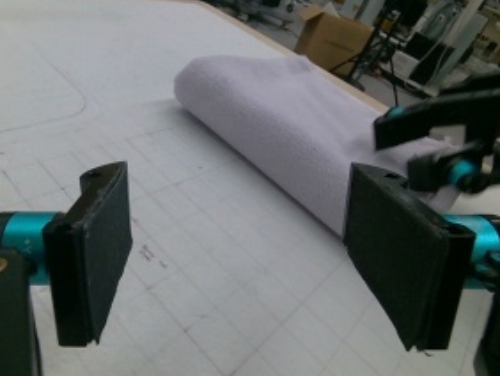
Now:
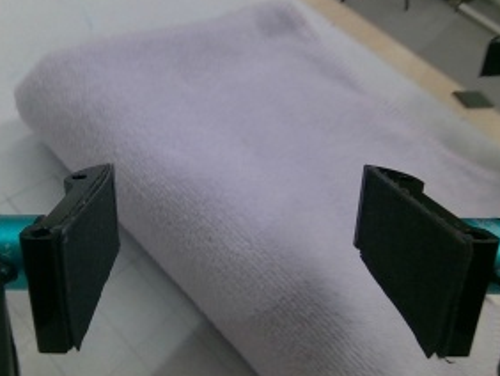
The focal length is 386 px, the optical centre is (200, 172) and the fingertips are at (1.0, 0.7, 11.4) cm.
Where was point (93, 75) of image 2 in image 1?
[217, 67]
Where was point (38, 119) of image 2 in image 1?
[189, 88]
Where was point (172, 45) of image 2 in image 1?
[249, 63]
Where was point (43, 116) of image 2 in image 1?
[193, 85]
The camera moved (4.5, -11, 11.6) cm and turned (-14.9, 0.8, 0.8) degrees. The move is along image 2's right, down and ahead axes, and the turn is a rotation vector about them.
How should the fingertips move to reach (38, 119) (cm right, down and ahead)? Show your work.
Match in image 1: (189, 88)
Lens distortion: small
With the camera's turn undone = (189, 88) rotated by (14.9, -0.8, -0.8) degrees = (180, -26)
Parallax in y = -26 - 119 = -145 px
Pixels from centre = -26 - 172 = -198 px
Depth = (focal length * move down - pixels from centre * move ahead) / parallax = (386 * (-11) - (-198) * 11.6) / (-145) = (-4246 - (-2296.8)) / (-145) = -1949.2 / (-145) = 13.4 cm
Right of the camera = (x - centre x) * depth / focal length = (38 - 200) * 13.4 / 386 = -5.6 cm
Down from the camera = (y - centre y) * depth / focal length = (119 - 172) * 13.4 / 386 = -1.8 cm
From the fingertips = (right, down, depth) - fingertips = (-5.6, -1.8, 13.4) - (1.0, 0.7, 11.4) = (-6.6, -2.5, 2.0) cm
Is that point where the fingertips would close? no
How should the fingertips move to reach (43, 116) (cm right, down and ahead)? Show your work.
Match in image 1: (193, 85)
Lens distortion: small
With the camera's turn undone = (193, 85) rotated by (14.9, -0.8, -0.8) degrees = (185, -30)
Parallax in y = -30 - 116 = -146 px
Pixels from centre = -30 - 172 = -202 px
Depth = (focal length * move down - pixels from centre * move ahead) / parallax = (386 * (-11) - (-202) * 11.6) / (-146) = (-4246 - (-2343.2)) / (-146) = -1902.8 / (-146) = 13.0 cm
Right of the camera = (x - centre x) * depth / focal length = (43 - 200) * 13.0 / 386 = -5.3 cm
Down from the camera = (y - centre y) * depth / focal length = (116 - 172) * 13.0 / 386 = -1.9 cm
From the fingertips = (right, down, depth) - fingertips = (-5.3, -1.9, 13.0) - (1.0, 0.7, 11.4) = (-6.3, -2.6, 1.6) cm
Is that point where the fingertips would close? no
